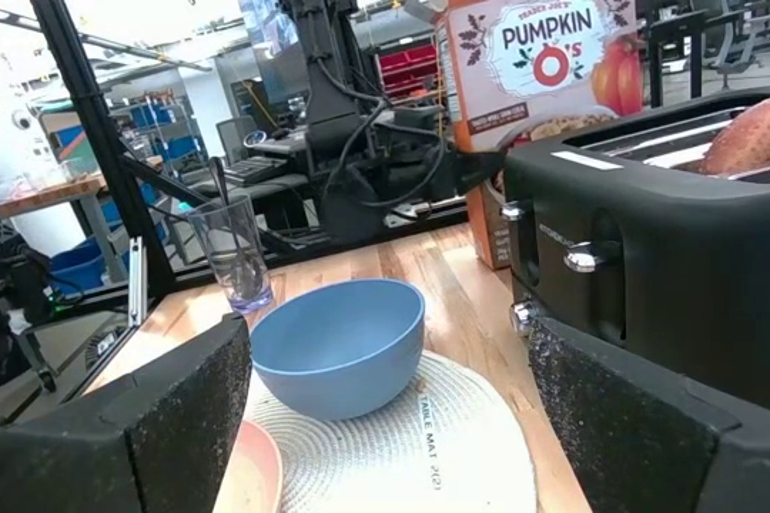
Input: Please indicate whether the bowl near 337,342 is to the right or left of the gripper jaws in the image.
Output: left
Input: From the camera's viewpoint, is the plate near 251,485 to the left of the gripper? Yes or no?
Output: Yes
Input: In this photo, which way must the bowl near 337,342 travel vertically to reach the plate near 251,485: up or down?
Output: down
